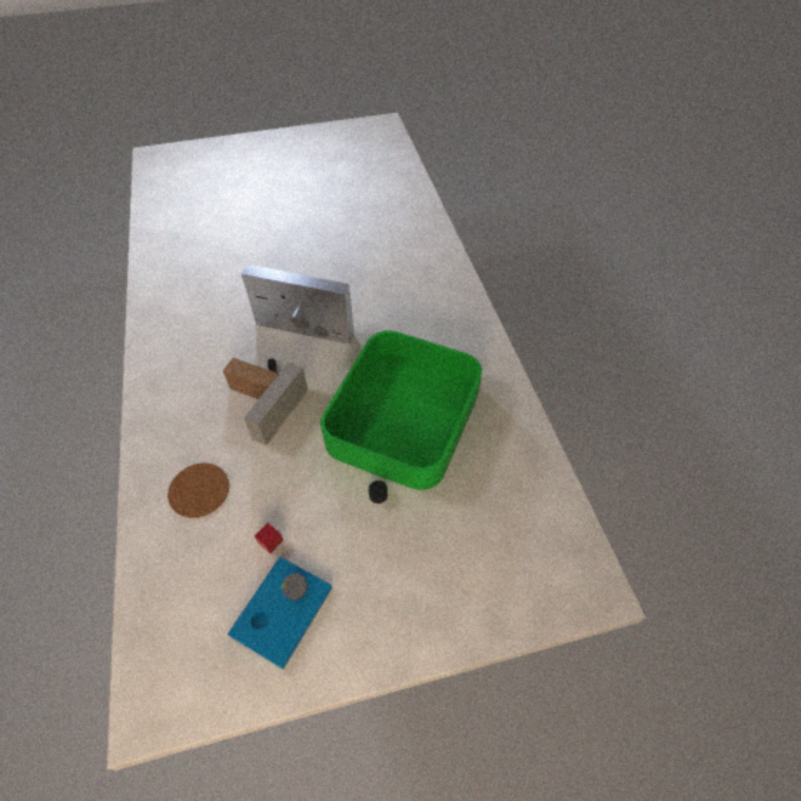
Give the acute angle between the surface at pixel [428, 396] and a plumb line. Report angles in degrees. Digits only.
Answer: 90
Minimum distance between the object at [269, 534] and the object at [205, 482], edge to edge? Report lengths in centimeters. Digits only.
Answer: 9
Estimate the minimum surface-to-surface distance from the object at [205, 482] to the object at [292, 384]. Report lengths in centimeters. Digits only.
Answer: 7
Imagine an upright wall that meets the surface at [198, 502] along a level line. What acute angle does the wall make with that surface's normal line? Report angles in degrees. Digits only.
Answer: 0
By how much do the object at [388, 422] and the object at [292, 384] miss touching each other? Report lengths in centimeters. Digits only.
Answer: 7
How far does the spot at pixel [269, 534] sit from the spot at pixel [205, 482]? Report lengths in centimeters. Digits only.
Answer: 15
